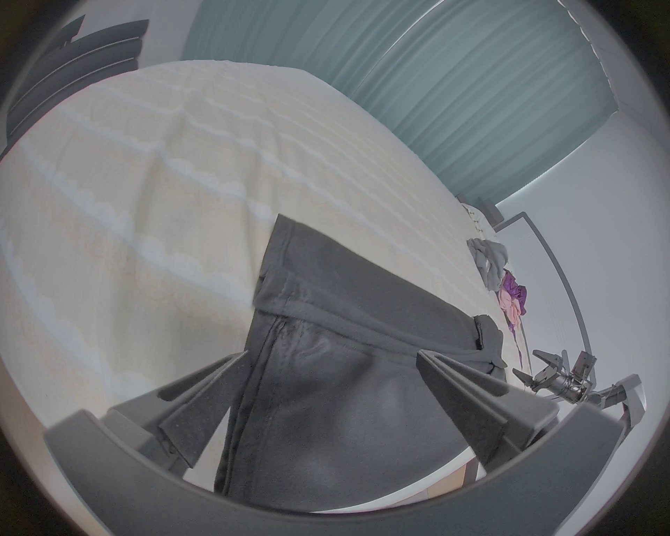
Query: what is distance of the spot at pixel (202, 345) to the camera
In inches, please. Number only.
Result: 3.4
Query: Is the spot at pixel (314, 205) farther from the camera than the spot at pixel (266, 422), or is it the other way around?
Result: spot at pixel (314, 205)
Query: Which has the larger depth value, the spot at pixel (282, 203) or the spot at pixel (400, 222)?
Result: spot at pixel (400, 222)
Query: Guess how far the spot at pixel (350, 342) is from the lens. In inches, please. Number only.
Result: 5.4
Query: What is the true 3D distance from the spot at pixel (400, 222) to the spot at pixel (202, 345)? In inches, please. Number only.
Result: 12.4
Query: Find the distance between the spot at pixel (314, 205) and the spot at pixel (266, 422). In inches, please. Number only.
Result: 7.6
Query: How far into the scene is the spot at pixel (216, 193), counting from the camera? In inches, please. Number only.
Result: 5.1
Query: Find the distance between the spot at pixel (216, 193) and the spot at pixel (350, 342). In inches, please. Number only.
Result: 6.5
